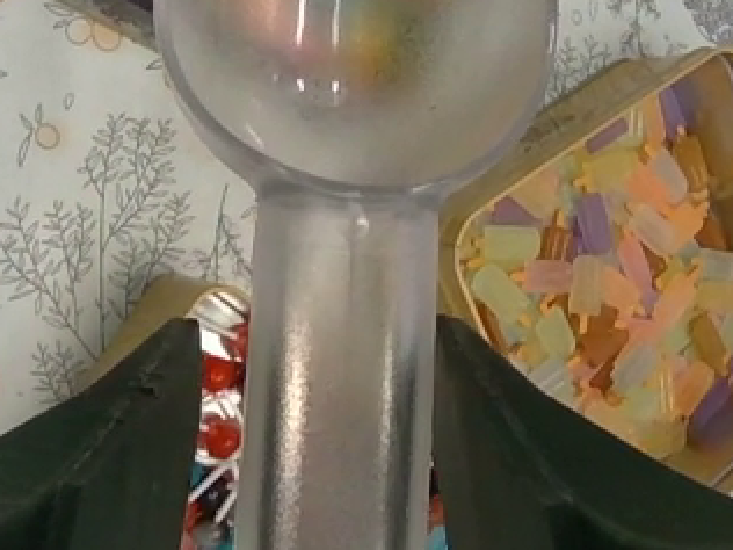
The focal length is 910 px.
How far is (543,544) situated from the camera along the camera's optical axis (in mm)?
75

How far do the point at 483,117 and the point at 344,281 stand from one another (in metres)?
0.030

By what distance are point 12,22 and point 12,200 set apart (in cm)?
6.1

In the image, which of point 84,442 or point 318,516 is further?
point 318,516

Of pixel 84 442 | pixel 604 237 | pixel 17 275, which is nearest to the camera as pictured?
pixel 84 442

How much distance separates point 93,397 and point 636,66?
377 millimetres

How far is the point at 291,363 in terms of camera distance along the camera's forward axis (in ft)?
0.387

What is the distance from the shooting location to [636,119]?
1.407ft

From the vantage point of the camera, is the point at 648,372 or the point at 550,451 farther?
the point at 648,372

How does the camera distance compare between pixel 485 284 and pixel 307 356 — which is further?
pixel 485 284

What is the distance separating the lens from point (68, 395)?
0.323 meters

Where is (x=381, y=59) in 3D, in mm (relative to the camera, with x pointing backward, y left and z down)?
(-123, -2, -29)

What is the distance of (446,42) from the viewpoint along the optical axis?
0.125 metres

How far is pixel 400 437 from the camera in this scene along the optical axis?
0.120 metres

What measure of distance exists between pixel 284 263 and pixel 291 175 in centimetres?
1.2

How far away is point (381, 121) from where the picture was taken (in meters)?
0.121

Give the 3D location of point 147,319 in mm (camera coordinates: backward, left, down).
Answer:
(-311, 75, 15)

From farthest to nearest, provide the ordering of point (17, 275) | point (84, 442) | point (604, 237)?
point (604, 237) > point (17, 275) > point (84, 442)

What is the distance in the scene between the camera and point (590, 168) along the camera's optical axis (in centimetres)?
41.5

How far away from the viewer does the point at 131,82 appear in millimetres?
324

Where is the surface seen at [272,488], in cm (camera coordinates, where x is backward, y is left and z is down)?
(-11.8, 1.2, 2.7)

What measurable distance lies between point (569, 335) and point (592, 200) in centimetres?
6.2

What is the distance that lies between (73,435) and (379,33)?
0.216 feet
